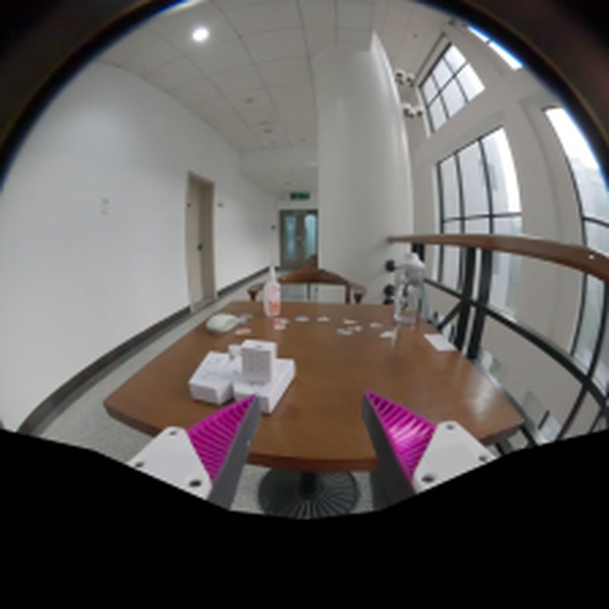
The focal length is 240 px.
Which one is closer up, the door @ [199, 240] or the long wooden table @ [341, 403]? the long wooden table
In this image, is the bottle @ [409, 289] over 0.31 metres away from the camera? yep
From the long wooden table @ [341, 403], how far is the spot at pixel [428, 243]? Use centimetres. 96.4 centimetres
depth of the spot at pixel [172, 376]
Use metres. 0.376 metres
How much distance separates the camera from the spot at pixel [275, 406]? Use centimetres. 32.4 centimetres
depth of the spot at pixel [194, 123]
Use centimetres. 250.3 centimetres
